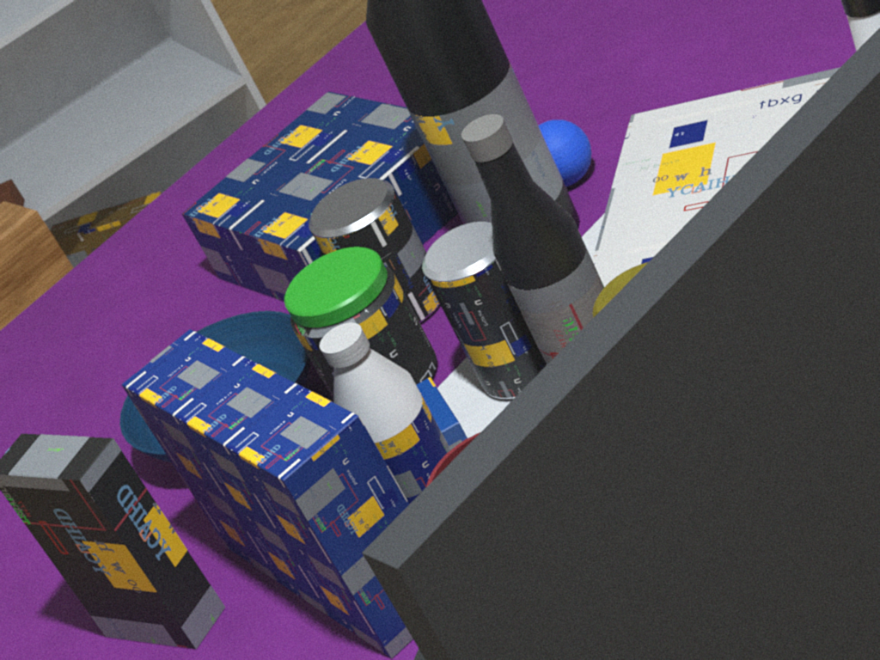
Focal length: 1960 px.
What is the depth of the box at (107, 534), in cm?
137.6
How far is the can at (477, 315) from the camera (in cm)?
144.9
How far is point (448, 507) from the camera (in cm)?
69.2
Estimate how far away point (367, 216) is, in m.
1.523
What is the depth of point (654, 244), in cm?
153.4
